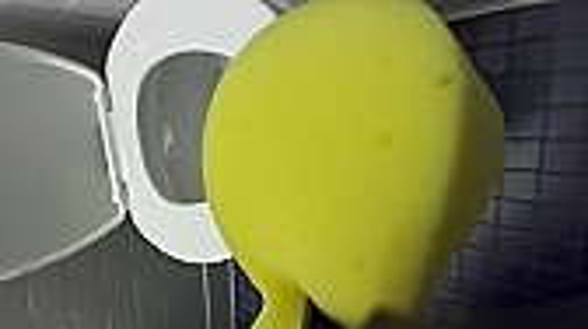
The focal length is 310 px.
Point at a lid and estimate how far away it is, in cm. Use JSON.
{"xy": [43, 159], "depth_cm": 51.0}
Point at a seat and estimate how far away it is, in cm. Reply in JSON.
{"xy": [169, 232], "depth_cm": 47.0}
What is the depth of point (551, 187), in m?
0.473
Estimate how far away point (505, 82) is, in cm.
49.8
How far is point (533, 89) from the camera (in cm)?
47.4
